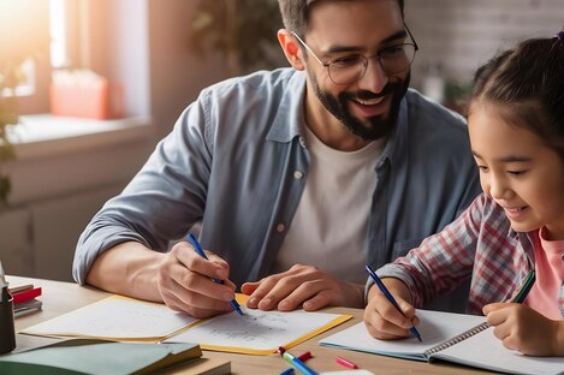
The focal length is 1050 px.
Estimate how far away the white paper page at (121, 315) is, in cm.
167.9
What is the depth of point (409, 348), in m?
1.557
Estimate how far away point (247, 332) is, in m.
1.616
